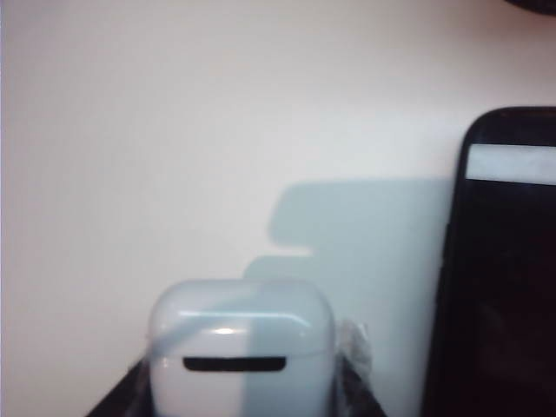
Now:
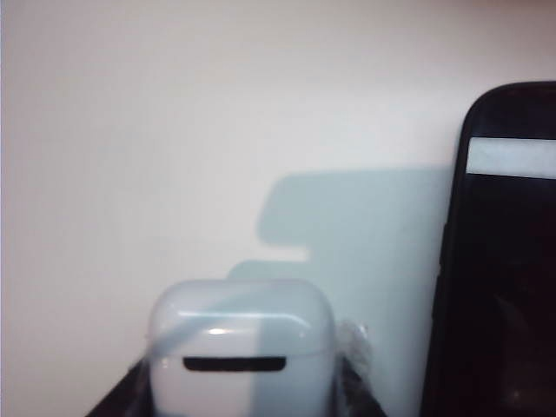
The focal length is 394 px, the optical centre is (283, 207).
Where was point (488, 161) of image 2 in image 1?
[486, 169]
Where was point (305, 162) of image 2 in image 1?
[315, 170]
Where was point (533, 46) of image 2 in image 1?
[525, 71]
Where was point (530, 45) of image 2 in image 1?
[522, 70]
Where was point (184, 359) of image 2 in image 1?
moved
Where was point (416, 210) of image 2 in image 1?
[419, 216]
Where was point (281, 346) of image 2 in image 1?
moved
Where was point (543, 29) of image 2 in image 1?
[533, 57]
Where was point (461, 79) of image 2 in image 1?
[460, 99]
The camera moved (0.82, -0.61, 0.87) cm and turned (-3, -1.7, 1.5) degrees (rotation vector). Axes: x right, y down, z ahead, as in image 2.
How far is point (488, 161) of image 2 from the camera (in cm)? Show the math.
Same point in image 1: (486, 169)
Lens distortion: small
Corrected for the turn = (486, 169) rotated by (3, 1.7, -1.5) degrees = (501, 142)
Parallax in y = 142 − 161 = -19 px
Pixels from centre = 142 − 207 = -65 px
Depth = (focal length × move down − pixels from centre × move ahead) ÷ parallax = (394 × (-0.61) − (-65) × 0.87) ÷ (-19) = (-240.34 − (-56.55)) ÷ (-19) = -183.79 ÷ (-19) = 9.7 cm
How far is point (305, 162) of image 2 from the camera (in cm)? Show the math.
Same point in image 1: (315, 170)
Lens distortion: small
Corrected for the turn = (315, 170) rotated by (3, 1.7, -1.5) degrees = (326, 148)
Parallax in x = 326 − 305 = 21 px
Pixels from centre = 326 − 283 = 43 px
Depth = (focal length × move right − pixels from centre × move ahead) ÷ parallax = (394 × 0.82 − 43 × 0.87) ÷ 21 = (323.08 − 37.41) ÷ 21 = 285.67 ÷ 21 = 13.6 cm
